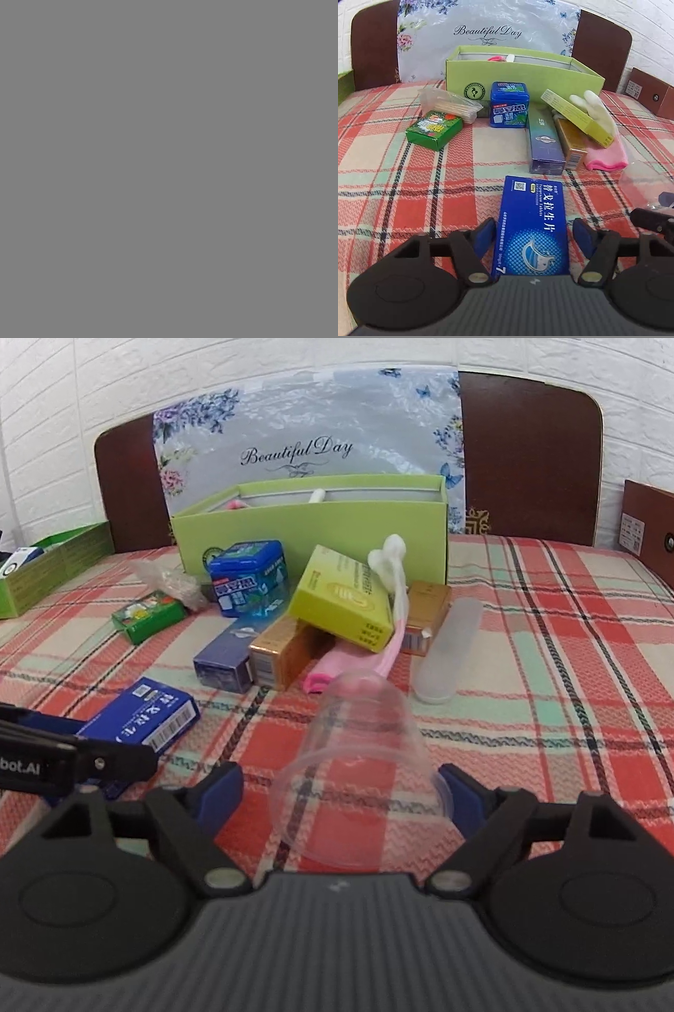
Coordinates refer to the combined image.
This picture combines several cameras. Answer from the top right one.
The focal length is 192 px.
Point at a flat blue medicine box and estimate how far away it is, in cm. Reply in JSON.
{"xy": [534, 220], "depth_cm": 14.3}
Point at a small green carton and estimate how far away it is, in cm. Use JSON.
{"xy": [434, 129], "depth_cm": 21.6}
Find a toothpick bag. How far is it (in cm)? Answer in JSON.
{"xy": [454, 104], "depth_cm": 23.5}
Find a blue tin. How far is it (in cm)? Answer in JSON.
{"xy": [509, 104], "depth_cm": 24.9}
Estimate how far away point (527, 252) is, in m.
0.12
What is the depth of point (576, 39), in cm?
43.3
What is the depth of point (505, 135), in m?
0.26
